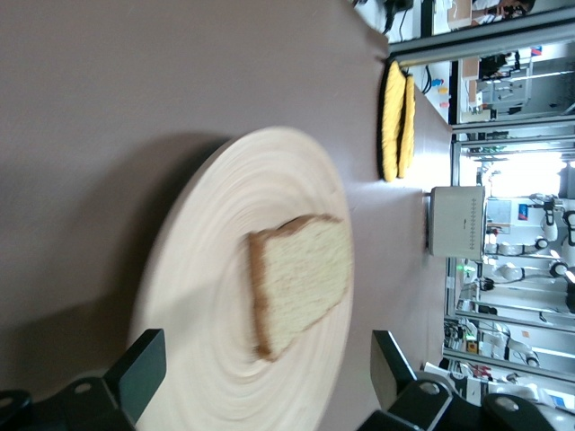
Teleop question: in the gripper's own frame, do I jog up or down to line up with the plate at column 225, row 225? The gripper should go up.
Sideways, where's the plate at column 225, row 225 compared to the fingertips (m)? Roughly 0.038 meters left for the plate at column 225, row 225.
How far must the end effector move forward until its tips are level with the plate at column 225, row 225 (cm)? 10.1 centimeters ahead.
